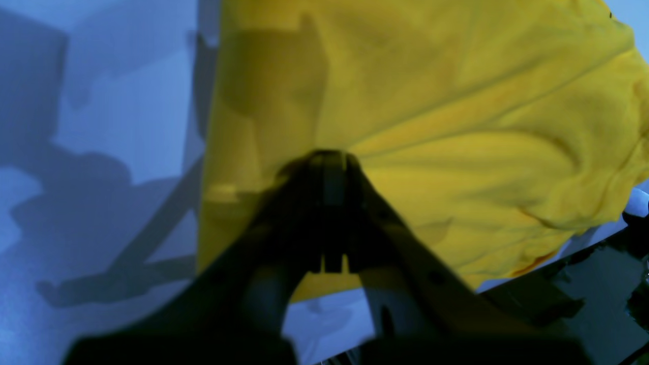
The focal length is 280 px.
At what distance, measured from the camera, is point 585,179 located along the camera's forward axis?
0.776 ft

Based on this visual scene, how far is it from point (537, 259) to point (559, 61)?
0.696 feet

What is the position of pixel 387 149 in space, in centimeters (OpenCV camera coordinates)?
(2.9, -1.5, 12.8)

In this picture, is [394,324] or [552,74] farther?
[552,74]

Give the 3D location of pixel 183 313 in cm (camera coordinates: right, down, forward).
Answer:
(-2.7, 2.5, 5.3)

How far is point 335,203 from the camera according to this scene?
0.289ft

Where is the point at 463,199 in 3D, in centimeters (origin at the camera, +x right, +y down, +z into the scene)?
(8.9, 1.1, 17.7)

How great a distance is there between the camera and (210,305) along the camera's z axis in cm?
5.5

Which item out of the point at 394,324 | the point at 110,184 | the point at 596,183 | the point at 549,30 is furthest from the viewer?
the point at 596,183

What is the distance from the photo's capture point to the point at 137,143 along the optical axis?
94 mm

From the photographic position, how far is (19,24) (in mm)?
71

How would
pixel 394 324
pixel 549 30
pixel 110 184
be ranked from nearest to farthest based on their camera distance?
pixel 394 324 < pixel 110 184 < pixel 549 30

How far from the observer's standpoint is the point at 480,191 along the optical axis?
0.182 meters

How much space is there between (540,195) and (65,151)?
0.286 metres

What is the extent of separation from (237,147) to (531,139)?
0.619 feet

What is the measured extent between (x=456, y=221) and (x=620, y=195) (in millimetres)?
229

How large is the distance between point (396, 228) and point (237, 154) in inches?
2.33

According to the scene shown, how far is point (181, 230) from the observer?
11.6 cm

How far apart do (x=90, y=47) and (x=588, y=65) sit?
24.6 centimetres

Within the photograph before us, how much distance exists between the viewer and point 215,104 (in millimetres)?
93

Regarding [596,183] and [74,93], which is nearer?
[74,93]

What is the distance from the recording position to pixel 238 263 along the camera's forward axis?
0.211 feet

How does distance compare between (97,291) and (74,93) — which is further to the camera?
(97,291)
